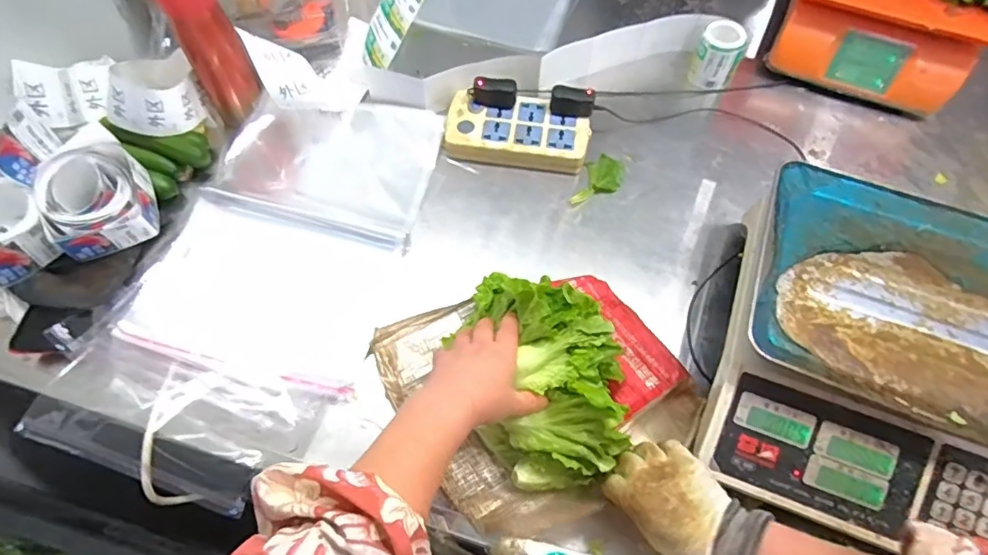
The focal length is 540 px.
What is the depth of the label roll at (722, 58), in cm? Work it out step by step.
Edge pixels: (733, 20), (704, 89)
Actual span ≈ 10.5 cm
Span in pixels = √((733 − 704)² + (89 − 20)²) = 75 px
Distance = focal length × actual span ÷ span in pixels = 540 × 10.5 ÷ 75 = 75.6 cm
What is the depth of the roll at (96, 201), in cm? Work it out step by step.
Edge pixels: (40, 216), (150, 179)
Actual span ≈ 13.0 cm
Span in pixels = √((150 − 40)² + (216 − 179)²) = 116 px
Distance = focal length × actual span ÷ span in pixels = 540 × 13.0 ÷ 116 = 60.5 cm
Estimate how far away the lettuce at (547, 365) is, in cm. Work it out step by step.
Edge pixels: (544, 276), (544, 492)
Actual span ≈ 20.3 cm
Span in pixels = 492 − 276 = 216 px
Distance = focal length × actual span ÷ span in pixels = 540 × 20.3 ÷ 216 = 50.8 cm
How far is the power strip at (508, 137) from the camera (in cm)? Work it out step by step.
Edge pixels: (445, 122), (589, 140)
Actual span ≈ 19.0 cm
Span in pixels = √((589 − 445)² + (140 − 122)²) = 145 px
Distance = focal length × actual span ÷ span in pixels = 540 × 19.0 ÷ 145 = 70.8 cm
